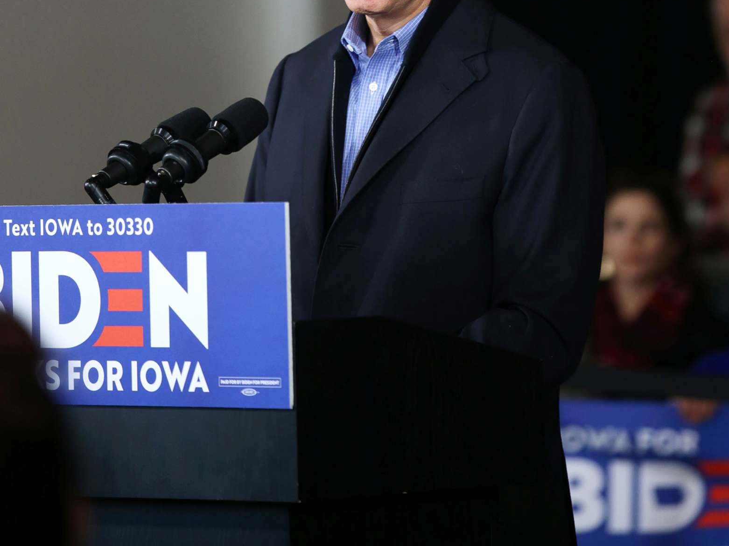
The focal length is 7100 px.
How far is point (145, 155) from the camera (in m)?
7.89
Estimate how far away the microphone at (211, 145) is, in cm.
793.2
